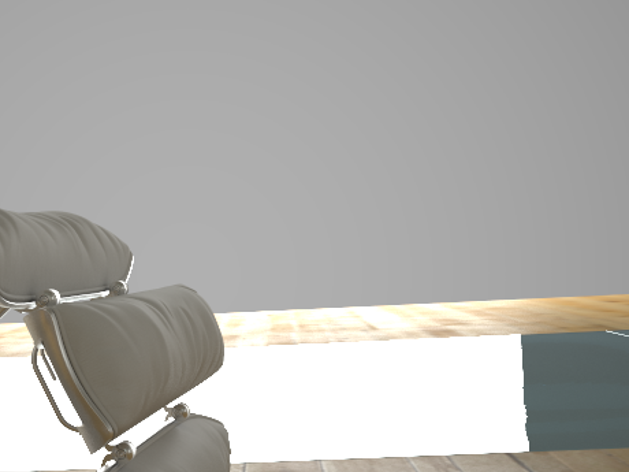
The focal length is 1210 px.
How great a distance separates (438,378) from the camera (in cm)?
308

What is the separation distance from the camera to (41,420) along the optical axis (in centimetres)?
255

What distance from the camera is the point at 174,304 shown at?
1296mm

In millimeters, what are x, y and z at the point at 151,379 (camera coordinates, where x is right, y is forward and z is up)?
(-143, 1053, -126)

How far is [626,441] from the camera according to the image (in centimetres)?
203

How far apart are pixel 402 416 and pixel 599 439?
0.47 metres

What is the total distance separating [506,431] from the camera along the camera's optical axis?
85.8 inches

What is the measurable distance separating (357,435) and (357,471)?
0.35m

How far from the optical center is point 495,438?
2.11 metres

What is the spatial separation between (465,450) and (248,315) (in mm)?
4671

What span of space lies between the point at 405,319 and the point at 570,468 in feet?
12.5

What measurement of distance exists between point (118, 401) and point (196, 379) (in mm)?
343

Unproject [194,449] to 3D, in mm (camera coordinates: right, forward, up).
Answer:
(-132, 1335, -236)

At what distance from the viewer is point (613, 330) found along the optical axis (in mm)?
4409

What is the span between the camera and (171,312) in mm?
1256

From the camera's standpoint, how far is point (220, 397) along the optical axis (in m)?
2.86

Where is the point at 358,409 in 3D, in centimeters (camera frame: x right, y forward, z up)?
(9, 254, -36)

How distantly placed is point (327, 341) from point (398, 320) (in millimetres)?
1100

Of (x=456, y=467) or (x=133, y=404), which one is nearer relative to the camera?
(x=133, y=404)
